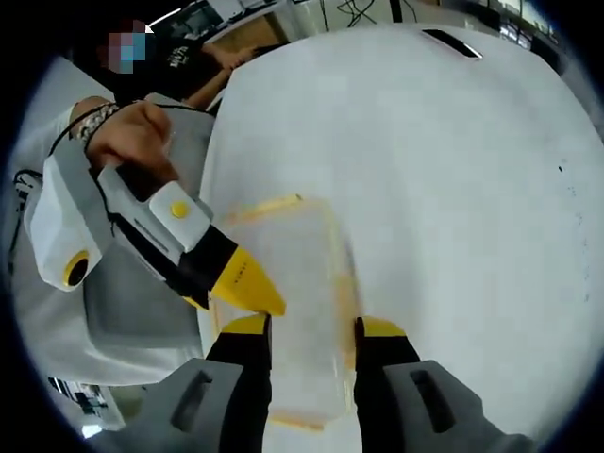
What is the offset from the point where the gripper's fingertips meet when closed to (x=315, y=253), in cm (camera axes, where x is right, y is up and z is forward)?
(-0.4, 3.1, 7.8)

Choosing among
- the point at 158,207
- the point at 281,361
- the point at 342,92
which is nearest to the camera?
the point at 158,207

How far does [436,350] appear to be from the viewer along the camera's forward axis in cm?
13.9

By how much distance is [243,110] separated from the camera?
320mm

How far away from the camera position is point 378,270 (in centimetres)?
18.0

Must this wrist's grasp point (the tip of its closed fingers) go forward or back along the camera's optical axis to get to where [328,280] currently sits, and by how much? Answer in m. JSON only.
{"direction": "forward", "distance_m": 0.066}

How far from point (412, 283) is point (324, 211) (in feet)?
0.386

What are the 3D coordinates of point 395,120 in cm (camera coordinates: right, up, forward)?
(11.1, 13.9, 20.9)

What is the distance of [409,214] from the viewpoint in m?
0.182

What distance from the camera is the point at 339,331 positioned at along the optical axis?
0.583 feet

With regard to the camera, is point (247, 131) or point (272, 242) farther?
point (247, 131)

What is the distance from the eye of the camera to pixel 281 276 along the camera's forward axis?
0.697ft

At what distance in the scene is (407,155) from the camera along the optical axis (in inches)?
7.68

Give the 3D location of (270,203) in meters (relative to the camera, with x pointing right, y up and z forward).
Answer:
(-0.046, 0.032, 0.240)

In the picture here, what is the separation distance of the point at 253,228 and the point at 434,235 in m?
0.204

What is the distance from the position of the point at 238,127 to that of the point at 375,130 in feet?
0.768

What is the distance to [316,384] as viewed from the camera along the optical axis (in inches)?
6.66

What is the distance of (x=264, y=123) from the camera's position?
0.935 feet

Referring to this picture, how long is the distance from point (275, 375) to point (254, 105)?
426 millimetres

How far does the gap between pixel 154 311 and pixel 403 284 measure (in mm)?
319

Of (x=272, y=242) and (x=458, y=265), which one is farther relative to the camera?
(x=272, y=242)

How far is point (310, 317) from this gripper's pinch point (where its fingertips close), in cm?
7.2

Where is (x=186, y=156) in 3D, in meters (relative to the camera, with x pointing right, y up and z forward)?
(-0.233, 0.140, 0.313)

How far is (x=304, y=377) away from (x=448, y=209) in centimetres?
23.5

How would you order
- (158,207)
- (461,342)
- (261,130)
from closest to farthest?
(158,207) → (461,342) → (261,130)

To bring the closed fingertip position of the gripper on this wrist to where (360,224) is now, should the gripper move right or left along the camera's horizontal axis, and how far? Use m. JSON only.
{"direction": "right", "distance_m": 0.042}
